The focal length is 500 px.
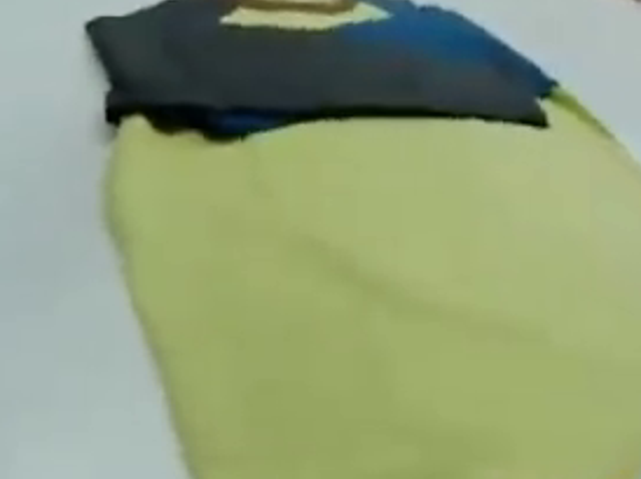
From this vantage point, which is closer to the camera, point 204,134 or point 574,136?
point 204,134

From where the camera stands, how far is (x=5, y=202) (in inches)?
7.45

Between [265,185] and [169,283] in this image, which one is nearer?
[169,283]

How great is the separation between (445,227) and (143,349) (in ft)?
0.46

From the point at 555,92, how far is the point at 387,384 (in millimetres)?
312

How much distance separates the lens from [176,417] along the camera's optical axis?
142 mm

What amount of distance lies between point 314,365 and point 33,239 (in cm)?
12.3

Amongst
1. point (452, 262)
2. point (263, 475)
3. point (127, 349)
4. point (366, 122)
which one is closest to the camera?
point (263, 475)

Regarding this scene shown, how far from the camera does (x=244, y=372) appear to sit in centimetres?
15.7

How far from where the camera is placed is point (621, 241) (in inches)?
9.80

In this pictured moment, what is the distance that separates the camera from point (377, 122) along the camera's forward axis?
0.902 feet

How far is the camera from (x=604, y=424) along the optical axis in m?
0.17

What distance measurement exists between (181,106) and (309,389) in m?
0.16

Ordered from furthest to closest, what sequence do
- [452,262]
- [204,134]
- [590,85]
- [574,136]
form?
1. [590,85]
2. [574,136]
3. [204,134]
4. [452,262]

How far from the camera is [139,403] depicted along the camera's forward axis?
0.469 feet

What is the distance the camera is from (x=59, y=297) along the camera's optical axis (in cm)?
16.3

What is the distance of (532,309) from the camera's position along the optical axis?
0.656 ft

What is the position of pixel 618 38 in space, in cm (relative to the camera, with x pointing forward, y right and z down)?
(62.8, 46.5, -31.9)

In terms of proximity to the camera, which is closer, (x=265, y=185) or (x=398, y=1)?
(x=265, y=185)

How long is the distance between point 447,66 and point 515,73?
0.07 metres

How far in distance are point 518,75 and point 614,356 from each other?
0.26m

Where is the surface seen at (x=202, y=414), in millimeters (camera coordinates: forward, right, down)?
(144, -36, 54)

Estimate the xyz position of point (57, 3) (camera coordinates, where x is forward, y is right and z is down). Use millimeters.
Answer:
(351, -221, -209)
